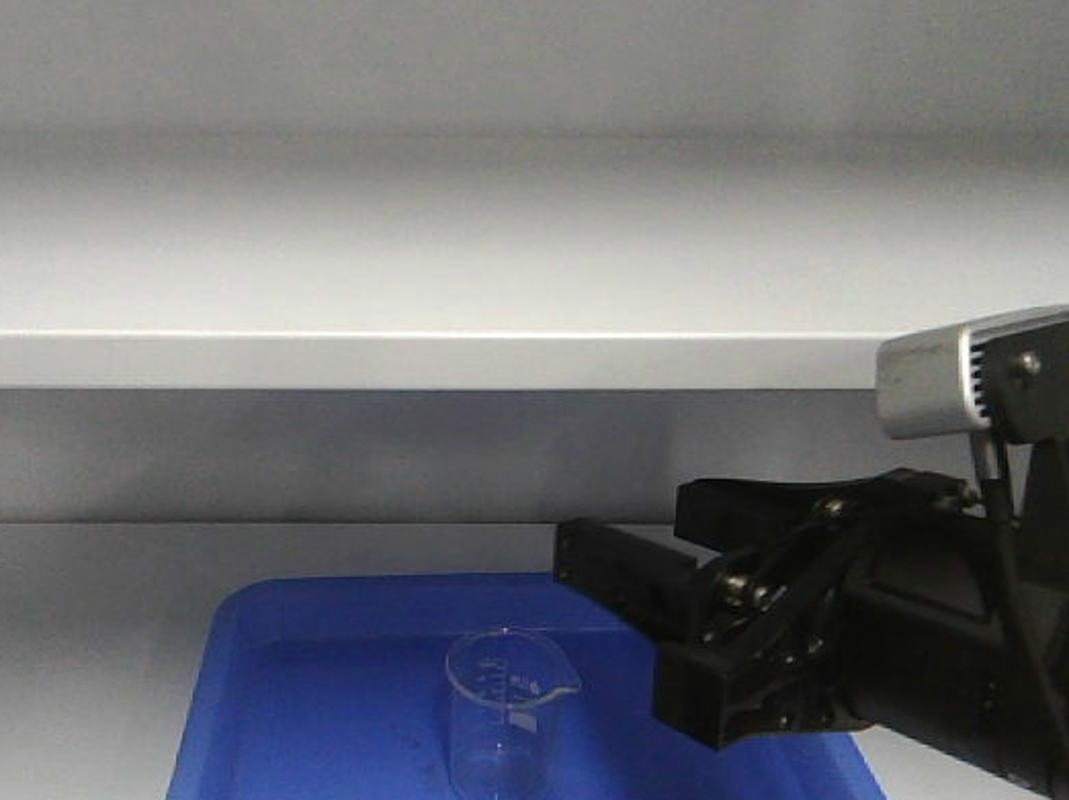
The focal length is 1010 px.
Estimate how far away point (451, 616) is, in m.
0.62
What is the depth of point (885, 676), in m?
0.26
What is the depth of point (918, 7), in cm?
60.6
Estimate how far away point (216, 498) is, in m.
0.75
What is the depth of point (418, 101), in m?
0.63
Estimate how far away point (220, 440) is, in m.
0.73
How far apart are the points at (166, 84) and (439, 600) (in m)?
0.36
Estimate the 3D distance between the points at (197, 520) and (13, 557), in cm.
12.8
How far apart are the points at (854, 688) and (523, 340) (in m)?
0.14
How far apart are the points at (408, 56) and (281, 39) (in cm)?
7.8
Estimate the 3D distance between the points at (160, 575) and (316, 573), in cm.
10.4
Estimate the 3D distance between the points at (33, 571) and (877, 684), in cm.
58.2
